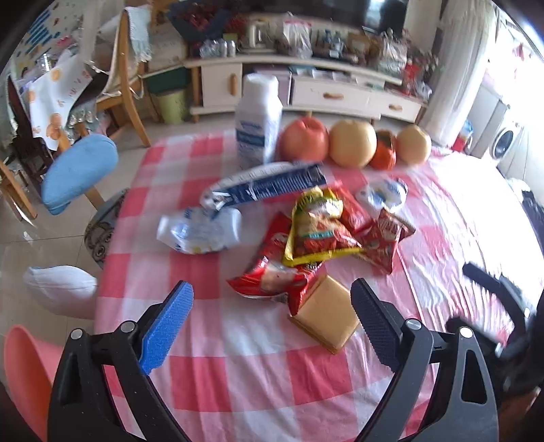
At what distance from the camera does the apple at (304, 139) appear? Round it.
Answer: Maybe 26cm.
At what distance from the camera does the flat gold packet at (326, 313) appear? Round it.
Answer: Maybe 17cm.
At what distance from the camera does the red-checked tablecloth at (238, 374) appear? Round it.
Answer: Maybe 15cm.
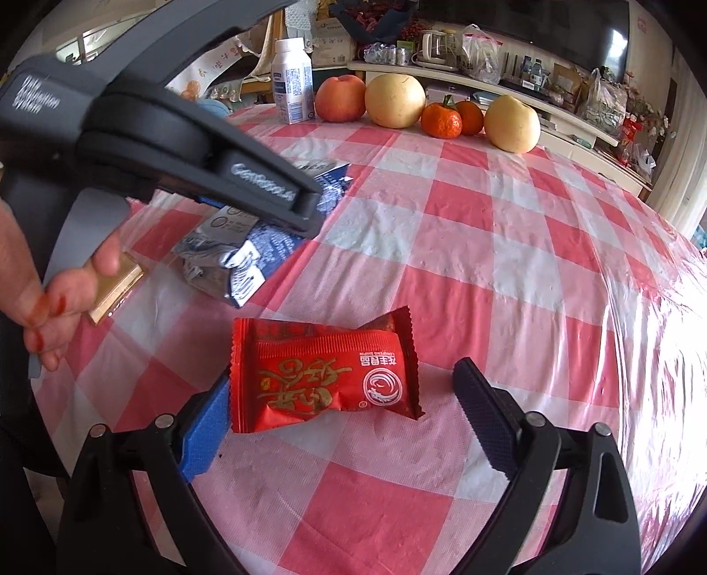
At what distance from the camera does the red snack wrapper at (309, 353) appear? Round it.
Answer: Maybe 10cm.
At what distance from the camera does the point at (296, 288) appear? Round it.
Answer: Maybe 15cm.
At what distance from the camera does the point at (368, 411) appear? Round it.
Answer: Maybe 11cm.
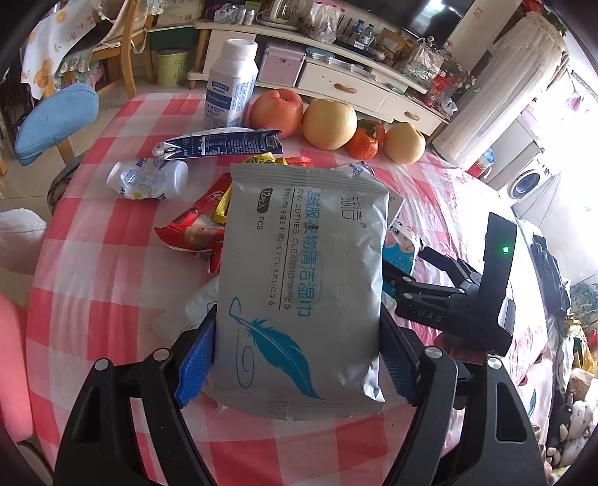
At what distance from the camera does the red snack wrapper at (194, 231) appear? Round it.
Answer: Maybe 17cm.
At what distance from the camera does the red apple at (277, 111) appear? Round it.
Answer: Maybe 26cm.
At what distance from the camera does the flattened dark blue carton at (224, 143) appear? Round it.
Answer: Maybe 21cm.
